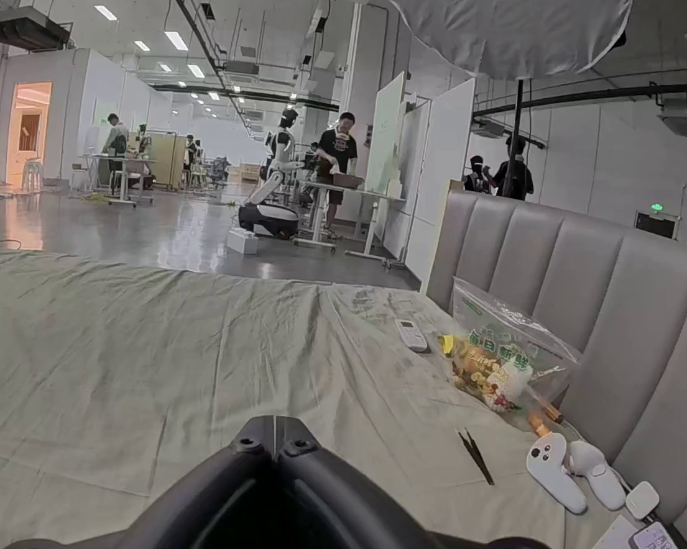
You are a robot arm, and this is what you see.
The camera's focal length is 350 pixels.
**Question:** Give an estimate of the distance between the surface at (72, 40) and the surface at (71, 452). Report lengths in metres. Just the number.
**Answer:** 8.19

**Question:** What's the z-distance of the surface at (317, 30) from the camera in metres? Just the number.
**Answer:** 6.00

**Question:** In terms of depth, which comes first from the camera: the surface at (71, 452) or the surface at (212, 202)?
**Answer:** surface at (71, 452)

**Question:** Does the surface at (563, 150) or the surface at (72, 40) sit farther from the camera?
**Answer:** surface at (563, 150)

